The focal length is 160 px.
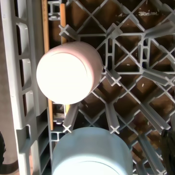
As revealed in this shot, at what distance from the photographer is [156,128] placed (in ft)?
0.60

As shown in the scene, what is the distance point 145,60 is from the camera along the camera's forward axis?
9.11 inches

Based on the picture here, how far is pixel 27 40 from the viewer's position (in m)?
0.19

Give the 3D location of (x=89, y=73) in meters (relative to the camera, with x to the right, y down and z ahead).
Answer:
(0.002, -0.013, 0.146)

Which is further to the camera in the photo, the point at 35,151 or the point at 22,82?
the point at 35,151

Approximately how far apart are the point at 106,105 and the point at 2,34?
7.96 inches

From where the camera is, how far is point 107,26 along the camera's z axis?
23.7 centimetres

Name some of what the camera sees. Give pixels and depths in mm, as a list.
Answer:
- pale pink cup [69,73]: 146 mm
- upturned light-blue bowl [90,153]: 185 mm

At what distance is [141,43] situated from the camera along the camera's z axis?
22.6cm

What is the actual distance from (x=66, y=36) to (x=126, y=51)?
0.10 meters

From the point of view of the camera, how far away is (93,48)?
194 millimetres

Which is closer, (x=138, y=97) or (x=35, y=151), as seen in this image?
(x=35, y=151)

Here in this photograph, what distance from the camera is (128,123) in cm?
24.4

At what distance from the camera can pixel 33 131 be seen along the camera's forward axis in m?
0.21

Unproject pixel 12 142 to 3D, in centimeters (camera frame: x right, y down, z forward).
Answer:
(-14.1, 10.4, 28.8)

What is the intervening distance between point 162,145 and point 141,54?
0.17m

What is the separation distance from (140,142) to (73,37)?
183 mm

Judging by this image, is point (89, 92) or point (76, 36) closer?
point (89, 92)
